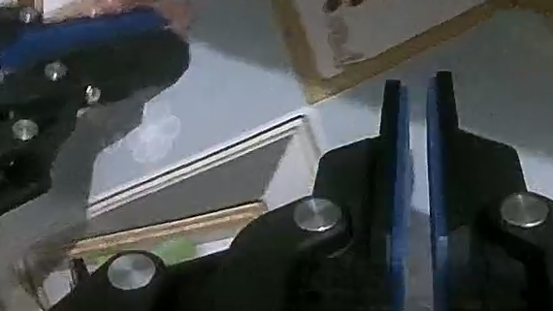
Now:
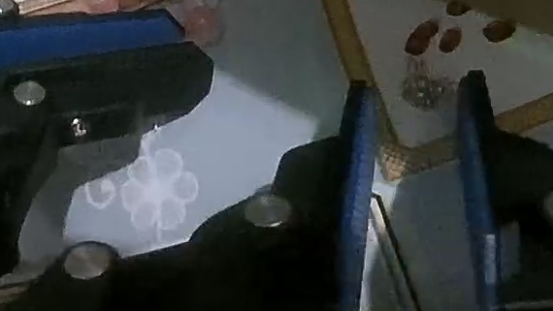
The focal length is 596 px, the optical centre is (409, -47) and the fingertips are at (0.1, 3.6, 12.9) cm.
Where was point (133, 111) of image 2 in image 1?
[131, 81]
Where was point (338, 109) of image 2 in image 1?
[277, 58]
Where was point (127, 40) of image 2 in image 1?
[124, 29]
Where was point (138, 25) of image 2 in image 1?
[132, 19]
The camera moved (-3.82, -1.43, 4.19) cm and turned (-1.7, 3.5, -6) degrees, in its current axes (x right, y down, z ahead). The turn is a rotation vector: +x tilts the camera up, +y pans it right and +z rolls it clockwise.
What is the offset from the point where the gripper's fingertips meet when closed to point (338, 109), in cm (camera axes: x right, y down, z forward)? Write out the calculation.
Same point in image 1: (277, 58)
Lens distortion: small
With the camera's turn undone = (277, 58) rotated by (1.7, -3.5, 6) degrees = (229, 25)
Parallax in x = 229 - 338 = -109 px
Pixels from centre = 229 - 409 = -180 px
Depth = (focal length × move right - pixels from centre × move ahead) / parallax = (596 × (-3.82) - (-180) × 4.19) / (-109) = (-2276.72 - (-754.2)) / (-109) = -1522.52 / (-109) = 14.0 cm
Right of the camera = (x - centre x) × depth / focal length = (338 - 409) × 14.0 / 596 = -1.7 cm
Down from the camera = (y - centre y) × depth / focal length = (109 - (-47)) × 14.0 / 596 = 3.7 cm
Offset = (right, down, depth) - fingertips = (-1.7, 3.7, 14.0) - (0.1, 3.6, 12.9) = (-1.8, 0.1, 1.1) cm
Between the fingers? maybe
